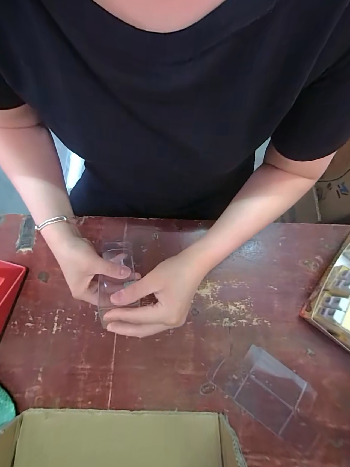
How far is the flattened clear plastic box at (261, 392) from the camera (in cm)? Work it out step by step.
Endpoints: (216, 362), (316, 437)
Actual size ≈ 20.8 cm
Size in pixels = √((316 - 216)² + (437 - 362)²) = 125 px
Focal length ≈ 200 px
Depth = focal length × actual size / size in pixels = 200 × 20.8 / 125 = 33.3 cm
